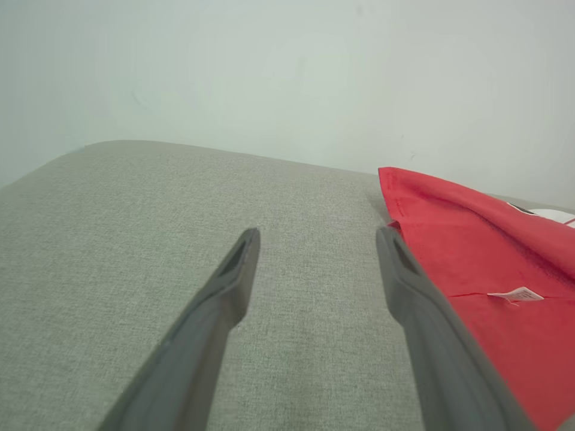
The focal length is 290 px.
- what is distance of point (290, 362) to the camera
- 0.187 metres
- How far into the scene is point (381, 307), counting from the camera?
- 0.226 metres
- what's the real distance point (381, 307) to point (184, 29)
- 0.593 metres
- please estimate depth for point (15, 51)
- 0.579 metres
